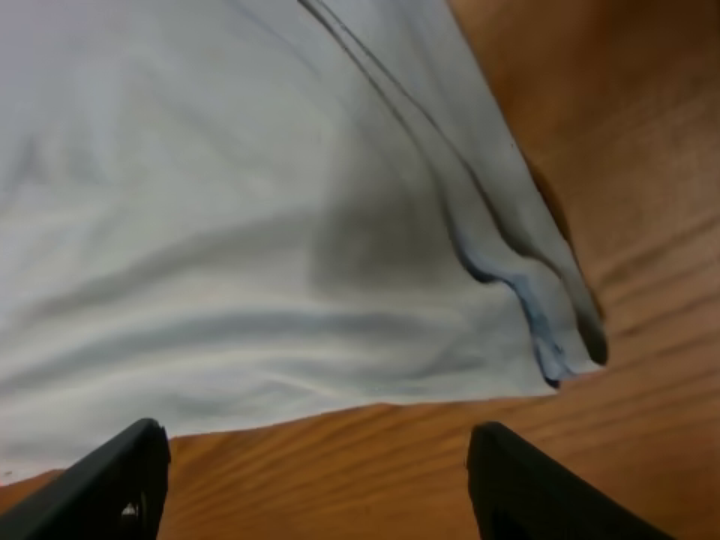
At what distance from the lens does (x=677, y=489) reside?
0.177 metres

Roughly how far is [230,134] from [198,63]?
0.068 feet

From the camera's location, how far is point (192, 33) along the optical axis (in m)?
0.125

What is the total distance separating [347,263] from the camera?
157mm

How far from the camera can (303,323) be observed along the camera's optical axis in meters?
0.179

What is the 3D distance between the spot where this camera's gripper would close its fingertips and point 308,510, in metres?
0.201

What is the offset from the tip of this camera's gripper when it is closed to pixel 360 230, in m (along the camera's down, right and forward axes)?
(-0.046, 0.009, 0.053)

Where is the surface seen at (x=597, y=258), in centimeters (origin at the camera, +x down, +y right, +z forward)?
(-0.3, 6.3, 13.5)

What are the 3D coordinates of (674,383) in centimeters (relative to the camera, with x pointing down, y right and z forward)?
(3.3, 9.2, 15.1)

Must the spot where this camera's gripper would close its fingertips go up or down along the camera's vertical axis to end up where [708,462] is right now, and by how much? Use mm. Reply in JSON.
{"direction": "down", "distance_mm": 27}

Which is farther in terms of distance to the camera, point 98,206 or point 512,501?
point 98,206

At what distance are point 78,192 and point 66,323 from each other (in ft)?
0.288

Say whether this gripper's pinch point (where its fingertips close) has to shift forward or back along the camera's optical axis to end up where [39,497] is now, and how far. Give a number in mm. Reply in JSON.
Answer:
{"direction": "back", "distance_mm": 35}

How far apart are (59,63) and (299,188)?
85 mm

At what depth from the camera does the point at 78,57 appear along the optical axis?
0.139 metres

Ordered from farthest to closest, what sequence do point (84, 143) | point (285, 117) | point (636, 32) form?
point (84, 143)
point (285, 117)
point (636, 32)

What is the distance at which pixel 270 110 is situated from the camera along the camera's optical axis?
0.132 m

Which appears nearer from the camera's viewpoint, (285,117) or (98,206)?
(285,117)

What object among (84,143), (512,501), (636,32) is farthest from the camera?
(84,143)

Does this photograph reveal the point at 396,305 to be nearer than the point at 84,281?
Yes

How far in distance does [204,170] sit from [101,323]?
115 mm

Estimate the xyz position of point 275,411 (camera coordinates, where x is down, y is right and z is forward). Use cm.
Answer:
(6.4, -3.9, 21.8)

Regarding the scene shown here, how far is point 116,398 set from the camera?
0.841ft

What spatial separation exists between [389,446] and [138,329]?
12.3cm

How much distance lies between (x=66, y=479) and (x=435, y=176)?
105 mm

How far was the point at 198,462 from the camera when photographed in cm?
27.4

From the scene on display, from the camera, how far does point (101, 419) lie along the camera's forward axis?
0.276 metres
